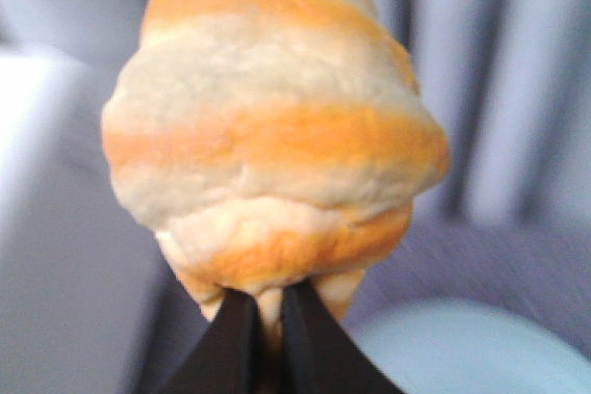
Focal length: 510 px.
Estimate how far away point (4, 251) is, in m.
0.216
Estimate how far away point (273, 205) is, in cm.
9.4
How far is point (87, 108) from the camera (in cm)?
28.5
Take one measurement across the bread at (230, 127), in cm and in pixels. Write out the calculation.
Physical span ≈ 7.0 cm
Opposite edges: (101, 127), (439, 127)
Span in pixels = 439 − 101 = 338 px
